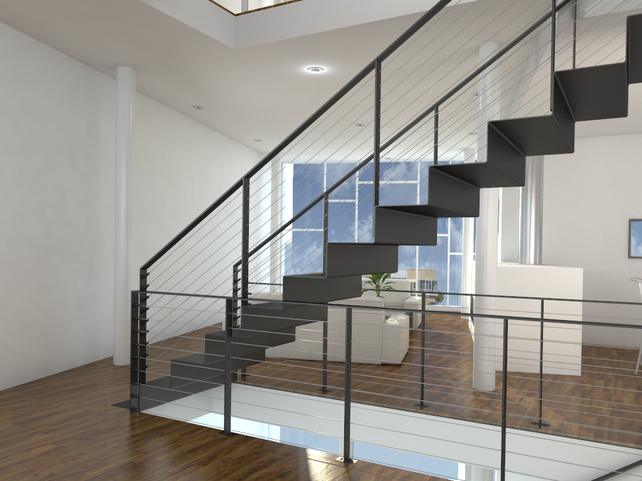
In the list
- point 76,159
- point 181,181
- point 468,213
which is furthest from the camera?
point 181,181

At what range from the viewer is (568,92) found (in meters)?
2.40

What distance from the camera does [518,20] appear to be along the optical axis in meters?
3.45

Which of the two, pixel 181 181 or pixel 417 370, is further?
pixel 181 181

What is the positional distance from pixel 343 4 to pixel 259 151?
4.84m

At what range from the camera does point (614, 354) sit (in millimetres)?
5277

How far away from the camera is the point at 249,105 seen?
5.62m

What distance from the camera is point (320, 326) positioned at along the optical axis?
476 centimetres

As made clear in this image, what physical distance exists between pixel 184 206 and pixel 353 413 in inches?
135

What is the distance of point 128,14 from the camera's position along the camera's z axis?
11.3 feet

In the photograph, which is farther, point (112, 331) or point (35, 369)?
point (112, 331)

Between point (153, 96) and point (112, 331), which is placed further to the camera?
point (153, 96)

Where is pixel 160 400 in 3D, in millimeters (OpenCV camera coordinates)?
(-974, 886, 3380)

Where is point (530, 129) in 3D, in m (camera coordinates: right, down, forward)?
(0.90, -0.54, 2.40)

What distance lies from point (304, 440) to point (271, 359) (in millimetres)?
5038

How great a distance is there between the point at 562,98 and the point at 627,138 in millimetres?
4014

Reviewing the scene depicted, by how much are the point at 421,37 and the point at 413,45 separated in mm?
156

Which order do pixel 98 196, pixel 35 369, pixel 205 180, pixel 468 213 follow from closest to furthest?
1. pixel 468 213
2. pixel 35 369
3. pixel 98 196
4. pixel 205 180

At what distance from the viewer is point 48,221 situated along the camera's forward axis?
4.06 m

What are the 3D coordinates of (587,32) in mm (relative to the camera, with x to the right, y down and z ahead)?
(1486, -1246, 3104)

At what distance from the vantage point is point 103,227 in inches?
185

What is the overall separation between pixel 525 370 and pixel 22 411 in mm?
3576

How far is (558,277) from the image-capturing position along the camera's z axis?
4.39 m
